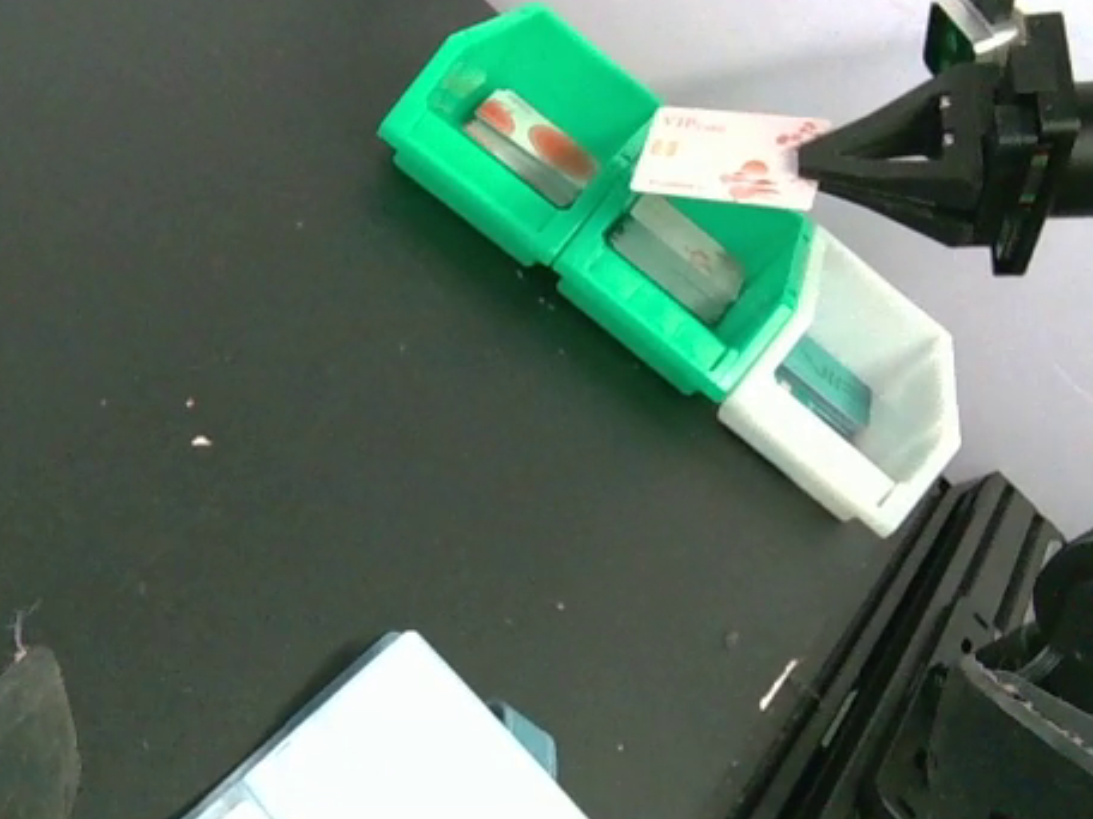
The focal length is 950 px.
Prompt: Depth to the card at (722, 156), please.
Response: Around 446mm

Prompt: What size is the card at (722, 156) along its longest edge?
Response: Around 73mm

